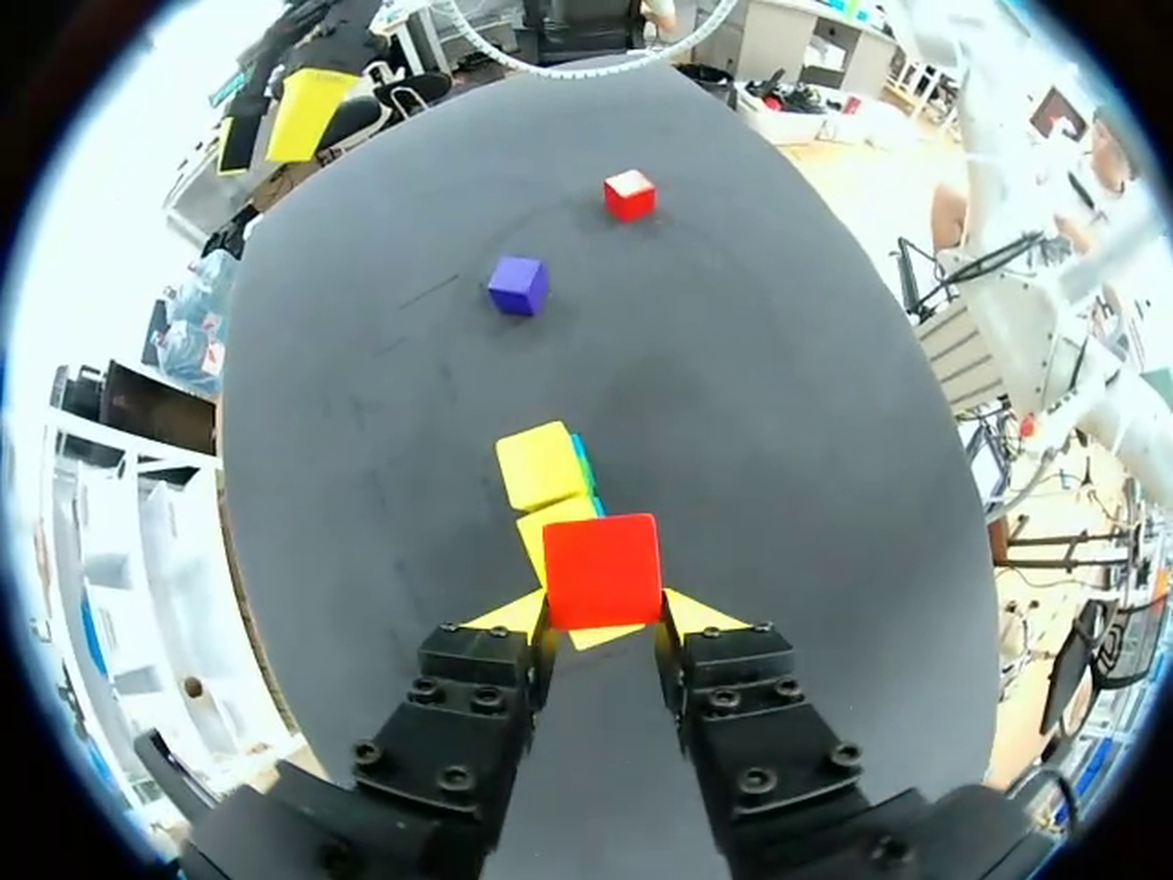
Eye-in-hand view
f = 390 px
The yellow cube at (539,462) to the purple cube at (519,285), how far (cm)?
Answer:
14.5 cm
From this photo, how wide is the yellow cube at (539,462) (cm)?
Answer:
3.2 cm
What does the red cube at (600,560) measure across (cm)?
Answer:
3.2 cm
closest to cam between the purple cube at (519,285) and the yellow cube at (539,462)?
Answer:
The yellow cube
